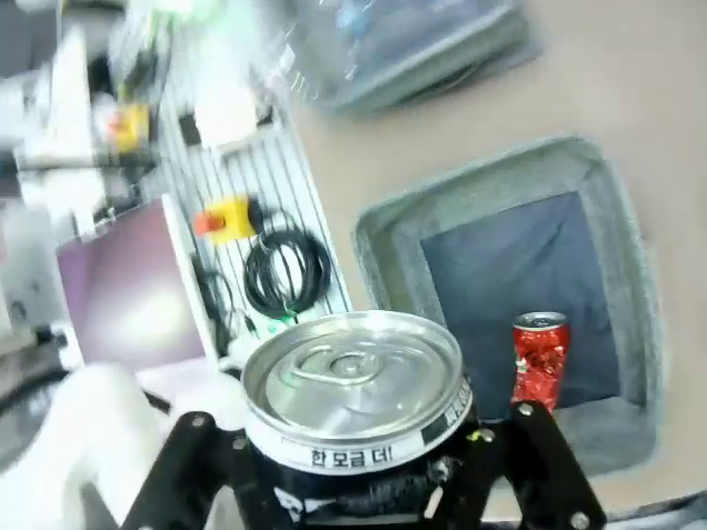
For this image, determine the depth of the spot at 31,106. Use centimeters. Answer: I'd say 78.2 centimeters.
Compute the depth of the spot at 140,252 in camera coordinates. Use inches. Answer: Maybe 28.8 inches.
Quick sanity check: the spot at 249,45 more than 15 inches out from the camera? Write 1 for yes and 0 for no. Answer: 1
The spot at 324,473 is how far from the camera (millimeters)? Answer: The camera is 83 millimeters from the spot at 324,473.
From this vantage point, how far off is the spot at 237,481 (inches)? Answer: The depth is 3.4 inches.
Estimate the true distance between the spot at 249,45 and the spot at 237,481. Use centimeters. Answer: It's about 72.0 centimeters.
